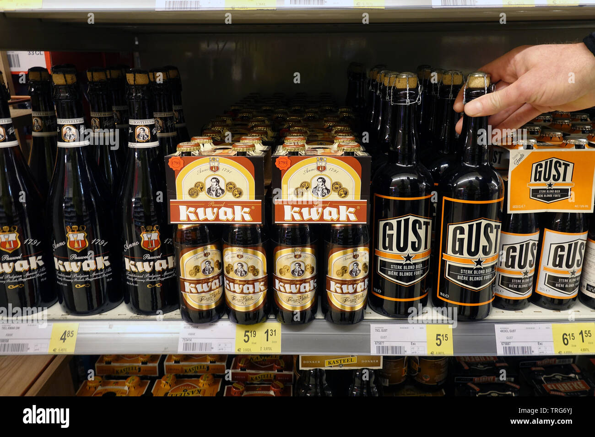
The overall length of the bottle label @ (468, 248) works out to 13.0 centimetres.
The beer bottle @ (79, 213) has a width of 8.0 centimetres.
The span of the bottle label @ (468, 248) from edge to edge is 7.3 centimetres.
